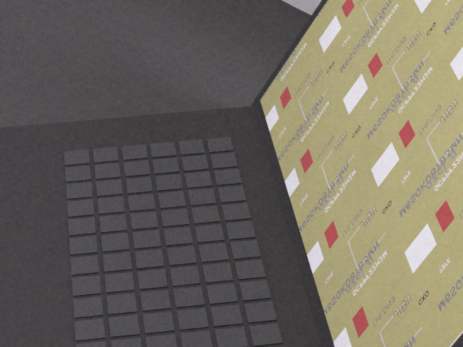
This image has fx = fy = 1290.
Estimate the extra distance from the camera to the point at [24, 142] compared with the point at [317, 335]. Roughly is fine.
6 inches
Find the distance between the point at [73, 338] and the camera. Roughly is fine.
28 inches
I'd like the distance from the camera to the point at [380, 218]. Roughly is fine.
27 inches
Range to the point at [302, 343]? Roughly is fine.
28 inches
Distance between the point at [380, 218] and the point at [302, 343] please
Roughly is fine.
3 inches
